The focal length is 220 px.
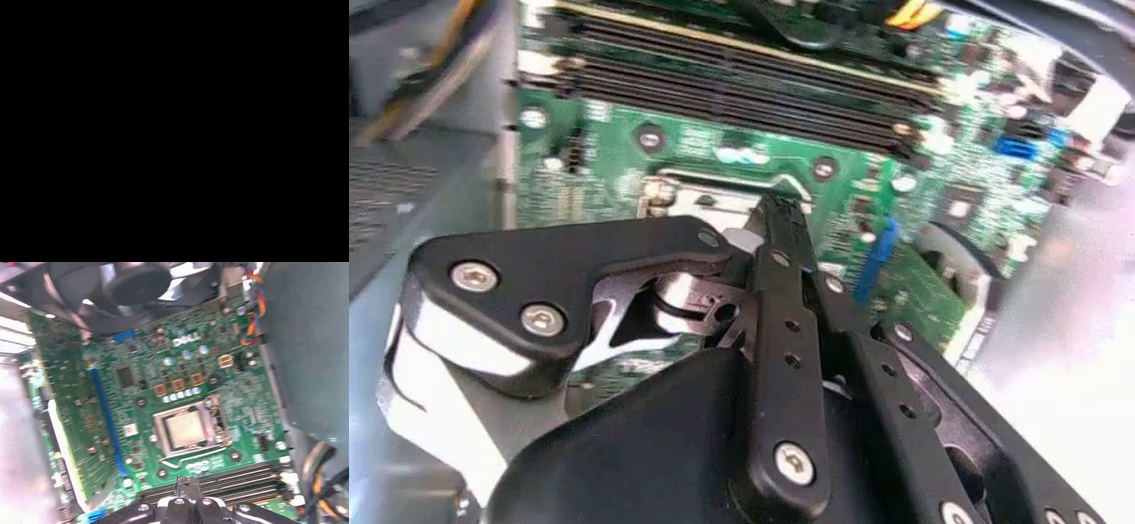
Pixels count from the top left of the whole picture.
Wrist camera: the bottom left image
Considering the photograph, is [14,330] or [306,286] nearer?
[306,286]

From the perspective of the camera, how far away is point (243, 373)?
20.6cm

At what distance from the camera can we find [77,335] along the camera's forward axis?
21.0 centimetres

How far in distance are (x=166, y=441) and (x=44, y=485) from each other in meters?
0.147

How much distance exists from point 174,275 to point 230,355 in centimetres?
9.9

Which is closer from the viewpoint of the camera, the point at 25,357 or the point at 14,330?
the point at 14,330

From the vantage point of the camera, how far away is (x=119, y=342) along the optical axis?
0.221 meters

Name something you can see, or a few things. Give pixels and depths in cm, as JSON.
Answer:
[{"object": "black fan", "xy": [128, 281], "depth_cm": 10.5}, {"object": "memory sticks", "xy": [240, 478], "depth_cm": 20.5}, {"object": "green motherboard", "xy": [229, 388], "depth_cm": 20.8}, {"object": "cpu", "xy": [185, 429], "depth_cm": 20.9}]

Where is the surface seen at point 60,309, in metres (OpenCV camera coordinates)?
(-0.063, -0.047, 0.117)

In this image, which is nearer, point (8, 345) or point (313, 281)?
point (313, 281)

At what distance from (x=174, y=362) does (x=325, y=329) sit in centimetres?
13.0

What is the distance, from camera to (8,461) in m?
0.204

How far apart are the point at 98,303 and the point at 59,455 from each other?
0.111 metres

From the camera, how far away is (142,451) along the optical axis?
0.224m

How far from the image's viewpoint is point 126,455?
0.739 feet

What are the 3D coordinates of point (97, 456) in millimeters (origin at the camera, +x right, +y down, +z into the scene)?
(-67, 52, 185)

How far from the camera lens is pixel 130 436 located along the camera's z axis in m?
0.225

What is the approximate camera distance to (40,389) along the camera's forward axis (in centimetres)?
22.7
